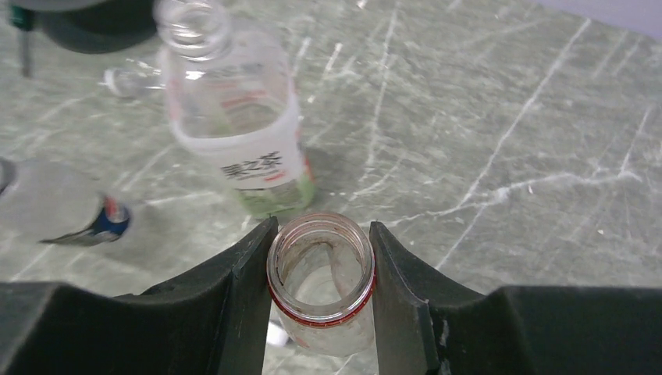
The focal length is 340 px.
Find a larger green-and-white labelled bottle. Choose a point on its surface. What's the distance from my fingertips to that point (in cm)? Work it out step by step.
Where the fingertips would meet: pixel (324, 228), depth ≈ 14.9 cm
Larger green-and-white labelled bottle: pixel (243, 132), depth ≈ 18.7 cm
Ahead = object depth - fingertip depth = 18.7 - 14.9 = 3.8 cm
Right of the fingertips ≈ -4.6 cm
Down from the fingertips ≈ -4.8 cm
Distance = √(ahead² + right² + down²) = √(3.8² + (-4.6)² + (-4.8)²) = 7.7 cm
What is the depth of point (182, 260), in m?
0.33
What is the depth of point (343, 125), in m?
0.38
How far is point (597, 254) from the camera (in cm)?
33.0
